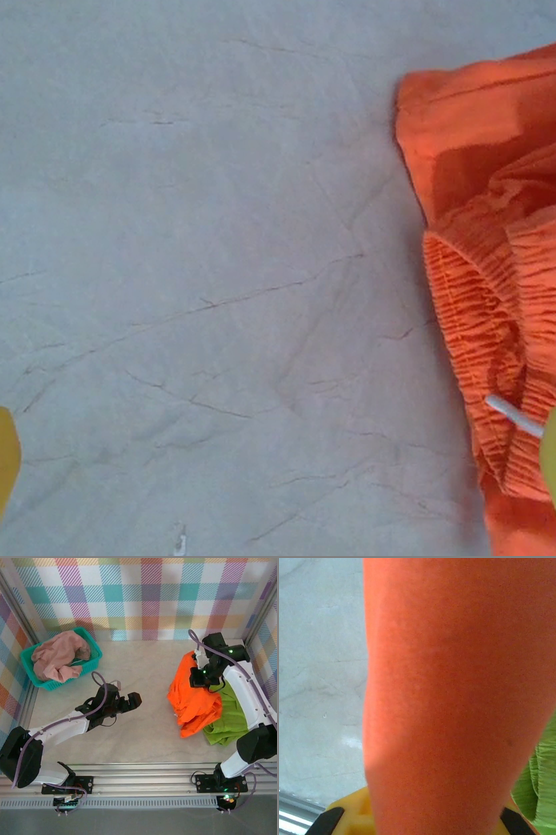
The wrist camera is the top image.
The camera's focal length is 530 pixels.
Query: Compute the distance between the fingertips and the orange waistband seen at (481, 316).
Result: Looks like 21.4 centimeters.
